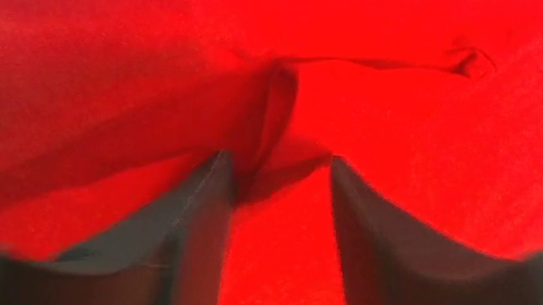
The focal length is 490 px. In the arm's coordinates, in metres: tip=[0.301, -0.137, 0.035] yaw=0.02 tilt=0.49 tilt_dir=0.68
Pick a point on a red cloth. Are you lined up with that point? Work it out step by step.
Red cloth: pixel (287, 11)
Spot straight below the gripper: (259, 134)
Error right in the picture ≈ 0.009 m
Error up in the picture ≈ 0.043 m
Picture right, in the arm's axes = (cos(yaw), sin(yaw)) = (cos(0.02), sin(0.02)) = (1.000, 0.020)
Picture up, in the arm's axes = (-sin(yaw), cos(yaw)) = (-0.020, 1.000)
Move = error right × picture right + error up × picture up = 0.009 × (1.000, 0.020) + 0.043 × (-0.020, 1.000) = (0.008, 0.043) m
New position = tip + move = (0.301, -0.137) + (0.008, 0.043) = (0.309, -0.094) m
Length of the move = √(0.008² + 0.043²) = 0.044 m
Lined up (within 0.02 m)? 0.044 ≥ 0.02, so no
